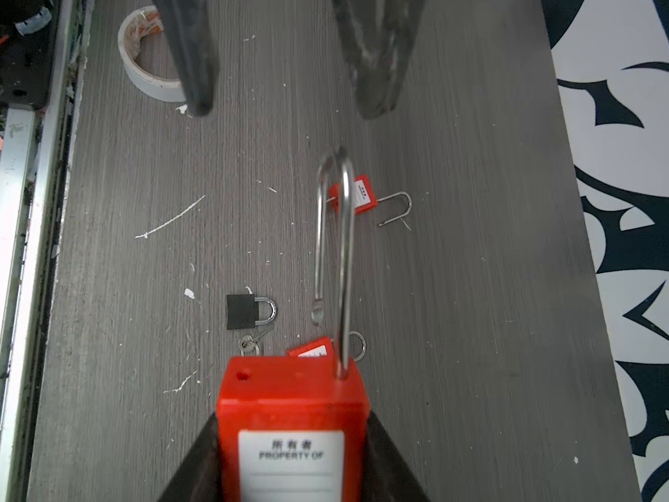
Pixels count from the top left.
[request] The red padlock at 291,474 closer than 0.1m to the lens? (Y/N)
[reply] Y
[request] How far would I have to move to get from the red padlock at 291,474 to the spot at 269,100 in a straight line?
[reply] 0.375m
[request] Work out how far the spot at 294,160 is from the camera's viewpoint.
[reply] 0.369m
[request] Depth of the spot at 58,152 from the viewer?
[reply] 0.270m
[request] How far are the spot at 58,152 and the spot at 269,228 from each other?
[reply] 0.218m
[request] Range to the spot at 269,100?
[reply] 0.372m
[request] From the camera, how far is the spot at 76,373?
[reply] 0.246m
[request] Which is at less depth: the spot at 269,228 or the spot at 593,118?
[reply] the spot at 269,228
